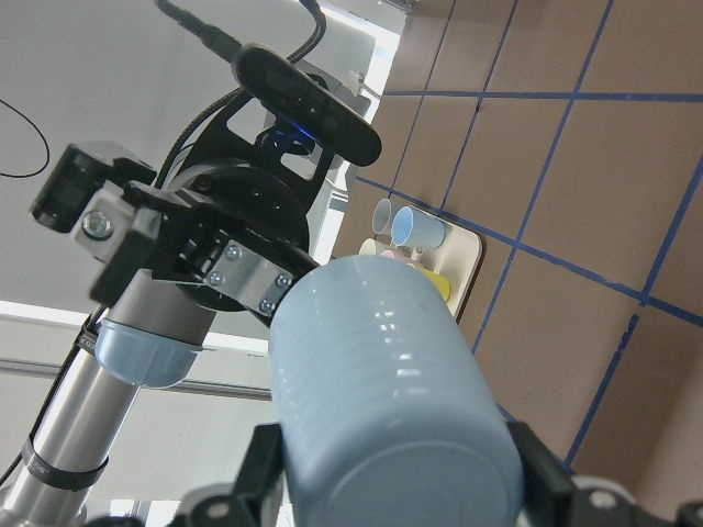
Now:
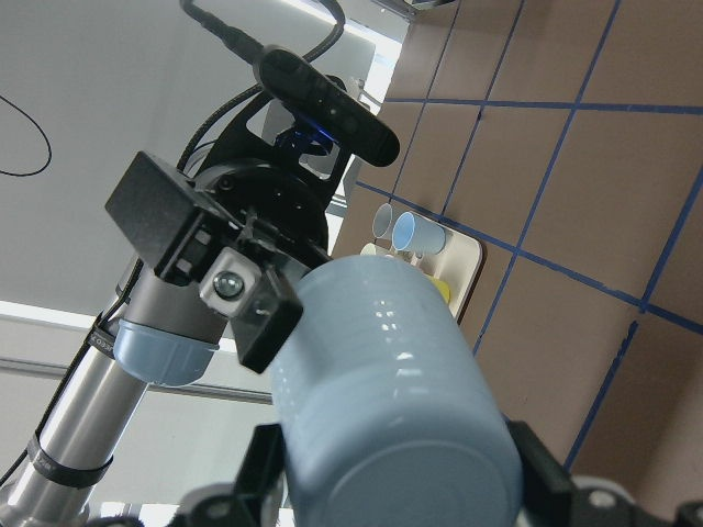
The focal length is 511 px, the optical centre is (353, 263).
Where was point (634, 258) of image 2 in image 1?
[634, 250]
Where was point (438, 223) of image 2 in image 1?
[438, 217]
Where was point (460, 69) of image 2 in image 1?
[458, 61]
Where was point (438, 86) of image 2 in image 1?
[436, 78]
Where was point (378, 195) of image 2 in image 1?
[377, 190]
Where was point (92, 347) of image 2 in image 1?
[82, 350]
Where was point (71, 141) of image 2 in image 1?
[72, 141]
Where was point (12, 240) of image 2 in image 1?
[16, 242]
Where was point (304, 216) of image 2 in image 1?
[283, 217]
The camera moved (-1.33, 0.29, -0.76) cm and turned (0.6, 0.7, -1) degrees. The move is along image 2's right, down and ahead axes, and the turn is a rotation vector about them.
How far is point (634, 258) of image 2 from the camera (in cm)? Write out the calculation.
In image 1: (634, 250)
Lens distortion: small
Without the rotation = (634, 250) rotated by (-0.6, -0.7, 1) degrees = (626, 260)
Parallax in x = 626 - 634 = -8 px, too small to triangulate
Estimated depth ≈ 64.3 cm
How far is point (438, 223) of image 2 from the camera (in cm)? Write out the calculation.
In image 1: (438, 217)
Lens distortion: small
Without the rotation = (438, 217) rotated by (-0.6, -0.7, 1) degrees = (432, 224)
Parallax in x = 432 - 438 = -6 px, too small to triangulate
Estimated depth ≈ 104.2 cm
